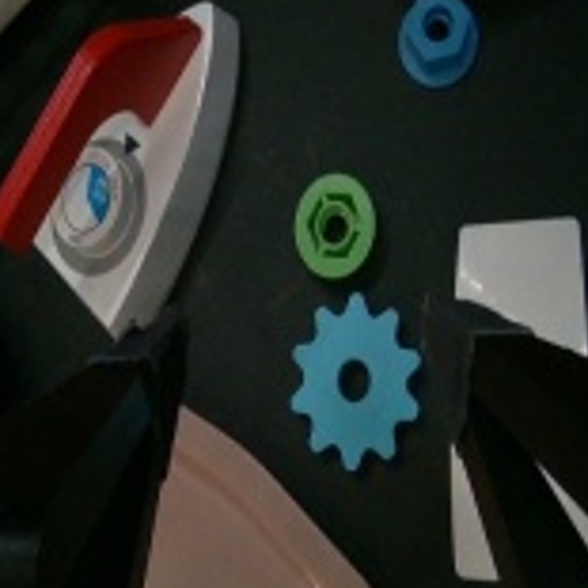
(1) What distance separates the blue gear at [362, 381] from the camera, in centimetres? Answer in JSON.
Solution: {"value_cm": 23.9}
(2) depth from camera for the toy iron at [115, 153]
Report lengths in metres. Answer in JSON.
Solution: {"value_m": 0.246}
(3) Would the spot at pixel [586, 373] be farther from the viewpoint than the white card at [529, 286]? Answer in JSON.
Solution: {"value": false}
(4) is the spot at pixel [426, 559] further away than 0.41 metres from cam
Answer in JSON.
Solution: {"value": false}
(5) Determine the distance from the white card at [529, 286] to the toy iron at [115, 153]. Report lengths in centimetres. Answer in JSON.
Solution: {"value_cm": 17.0}
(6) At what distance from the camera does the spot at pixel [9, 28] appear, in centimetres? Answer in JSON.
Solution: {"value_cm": 30.7}
